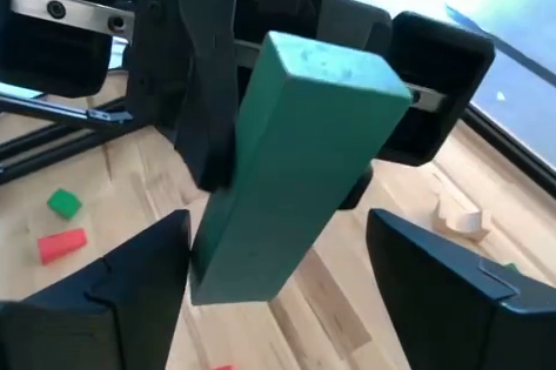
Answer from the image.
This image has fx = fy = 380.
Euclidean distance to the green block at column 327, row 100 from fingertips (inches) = 2
